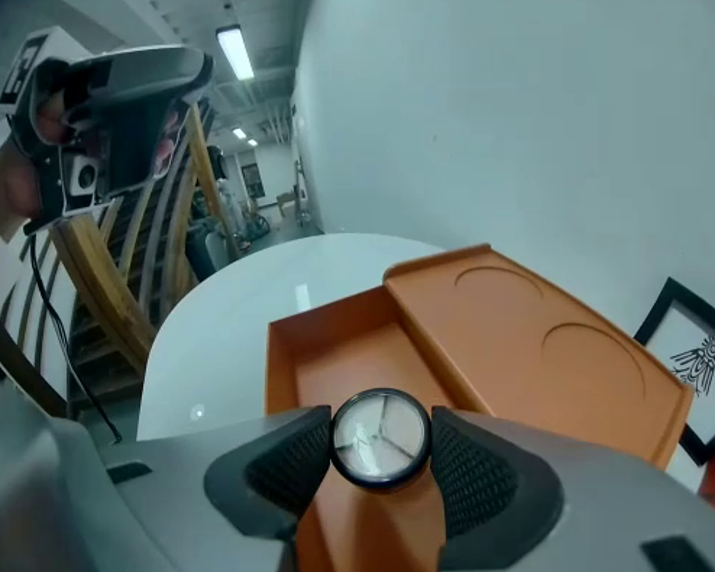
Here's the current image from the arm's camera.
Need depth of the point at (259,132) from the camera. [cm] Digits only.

346.8

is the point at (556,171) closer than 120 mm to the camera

No

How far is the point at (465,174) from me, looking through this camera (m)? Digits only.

0.355

